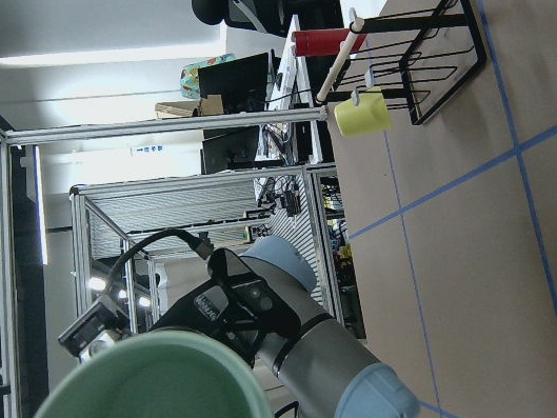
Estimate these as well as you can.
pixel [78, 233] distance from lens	199.7 cm
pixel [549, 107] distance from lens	56.0 cm
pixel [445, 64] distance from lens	76.8 cm
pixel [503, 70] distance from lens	63.2 cm
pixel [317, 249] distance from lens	190.1 cm
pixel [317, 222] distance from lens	195.0 cm
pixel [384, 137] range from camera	105.4 cm
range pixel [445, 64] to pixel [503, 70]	14.7 cm
